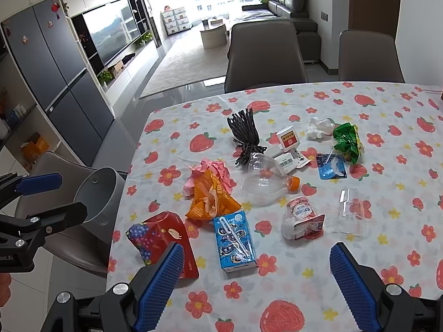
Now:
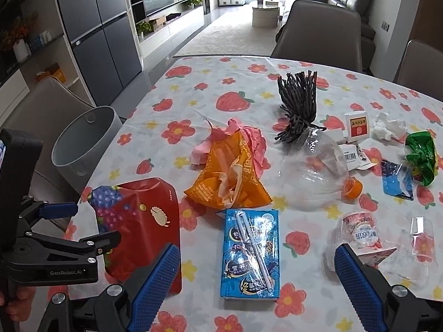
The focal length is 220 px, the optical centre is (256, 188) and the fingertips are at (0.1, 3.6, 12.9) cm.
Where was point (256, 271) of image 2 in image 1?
[238, 248]
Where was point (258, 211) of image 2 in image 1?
[232, 214]
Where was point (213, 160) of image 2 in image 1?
[198, 190]
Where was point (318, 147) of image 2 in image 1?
[262, 163]
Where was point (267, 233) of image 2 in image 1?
[239, 225]
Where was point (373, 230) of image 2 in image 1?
[306, 207]
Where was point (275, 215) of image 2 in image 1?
[243, 214]
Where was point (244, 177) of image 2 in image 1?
[219, 196]
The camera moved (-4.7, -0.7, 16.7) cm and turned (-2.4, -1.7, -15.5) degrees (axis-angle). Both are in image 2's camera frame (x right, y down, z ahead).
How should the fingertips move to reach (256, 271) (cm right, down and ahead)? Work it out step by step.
Same point in image 1: (238, 248)
Lens distortion: small
Corrected for the turn = (238, 248) rotated by (2.4, 1.7, 15.5) degrees = (231, 232)
Parallax in y = 232 - 271 = -39 px
Pixels from centre = 232 - 188 = 44 px
Depth = (focal length * move down - pixels from centre * move ahead) / parallax = (220 * (-0.7) - 44 * 16.7) / (-39) = (-154 - 734.8) / (-39) = -888.8 / (-39) = 22.8 cm
Right of the camera ≈ -0.1 cm
Down from the camera ≈ 9.1 cm
Offset = (right, down, depth) - fingertips = (-0.1, 9.1, 22.8) - (0.1, 3.6, 12.9) = (-0.2, 5.5, 9.9) cm
If I closed now, would that point be between the fingertips? no
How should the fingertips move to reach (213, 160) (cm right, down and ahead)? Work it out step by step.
Same point in image 1: (198, 190)
Lens distortion: small
Corrected for the turn = (198, 190) rotated by (2.4, 1.7, 15.5) degrees = (208, 166)
Parallax in y = 166 - 160 = 6 px, too small to triangulate
Depth ≈ 30.0 cm
Right of the camera ≈ -6.0 cm
Down from the camera ≈ -3.9 cm
Offset = (right, down, depth) - fingertips = (-6.0, -3.9, 30.0) - (0.1, 3.6, 12.9) = (-6.1, -7.5, 17.1) cm
If I closed now, would that point be between the fingertips? no
